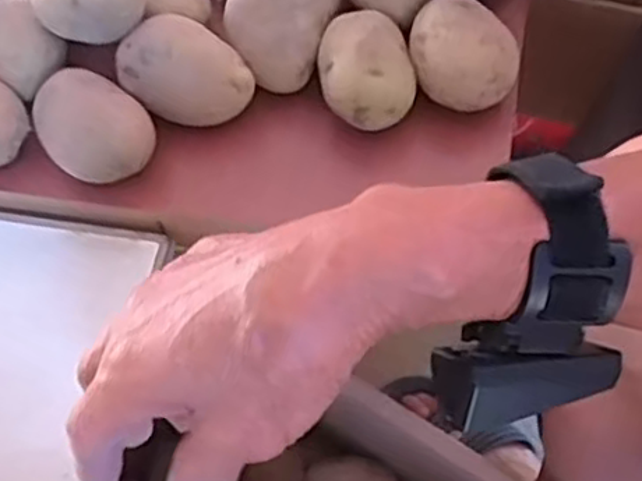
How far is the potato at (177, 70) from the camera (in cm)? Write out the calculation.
Opposite edges: (133, 30), (235, 117)
Real size ≈ 7.5 cm
Size in the image = √((235 - 133)² + (117 - 30)²) = 134 px
Focal length ≈ 840 px
Depth = focal length × real size / size in the image = 840 × 7.5 / 134 = 47.0 cm
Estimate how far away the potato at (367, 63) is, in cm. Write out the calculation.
Opposite edges: (367, 9), (367, 131)
Real size ≈ 6.9 cm
Size in the image = 131 - 9 = 122 px
Depth = focal length × real size / size in the image = 840 × 6.9 / 122 = 47.5 cm
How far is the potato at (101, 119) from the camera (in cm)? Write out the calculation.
Opposite edges: (32, 125), (154, 125)
Real size ≈ 6.7 cm
Size in the image = 154 - 32 = 122 px
Depth = focal length × real size / size in the image = 840 × 6.7 / 122 = 46.1 cm
